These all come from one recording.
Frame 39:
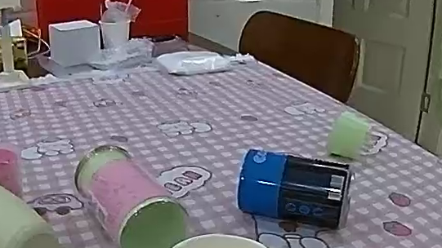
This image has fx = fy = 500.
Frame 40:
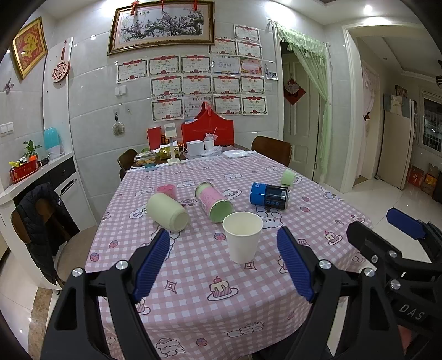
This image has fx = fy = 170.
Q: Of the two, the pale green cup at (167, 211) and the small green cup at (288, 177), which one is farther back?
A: The small green cup.
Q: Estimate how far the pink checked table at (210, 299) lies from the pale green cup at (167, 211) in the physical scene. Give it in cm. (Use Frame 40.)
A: 22.3 centimeters.
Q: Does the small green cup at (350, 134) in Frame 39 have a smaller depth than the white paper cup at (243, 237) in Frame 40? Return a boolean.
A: False
